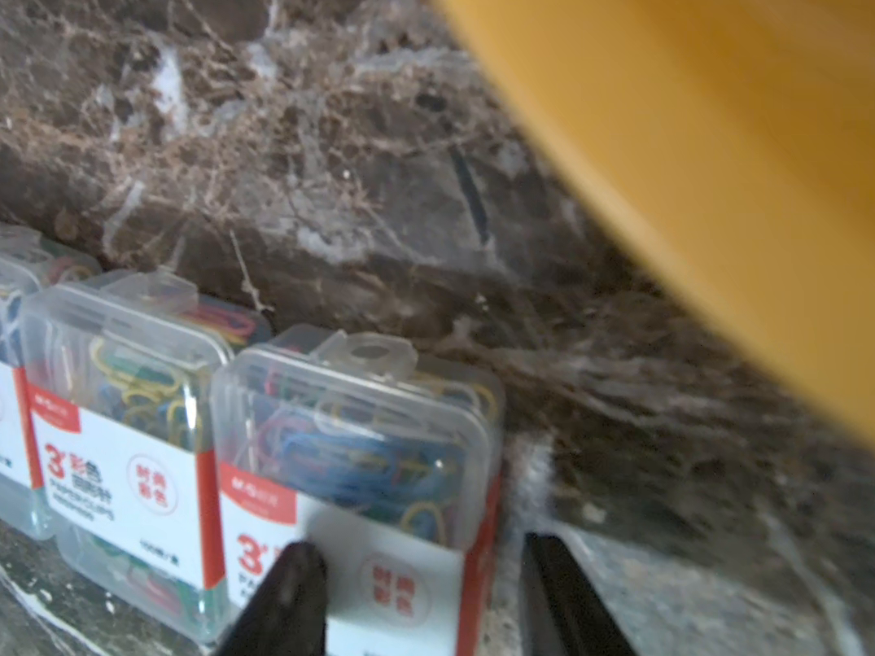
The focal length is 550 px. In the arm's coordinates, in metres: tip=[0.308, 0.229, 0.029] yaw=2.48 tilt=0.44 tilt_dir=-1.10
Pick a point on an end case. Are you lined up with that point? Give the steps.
End case: pixel (365, 472)
Going straight down, the gripper lands at: (427, 566)
Error right in the image ≈ -0.010 m
Error up in the image ≈ 0.018 m
Image right, in the arm's axes = (cos(yaw), sin(yaw)) = (cos(2.48), sin(2.48)) = (-0.789, 0.614)
Image up, in the arm's axes = (-sin(yaw), cos(yaw)) = (-0.614, -0.789)
Move = error right × image right + error up × image up = -0.010 × (-0.789, 0.614) + 0.018 × (-0.614, -0.789) = (-0.003, -0.020) m
New position = tip + move = (0.308, 0.229) + (-0.003, -0.020) = (0.305, 0.209) m
Length of the move = √((-0.003)² + (-0.020)²) = 0.02022 m
Lined up (within 0.02 m)? 0.02022 ≥ 0.02, so no
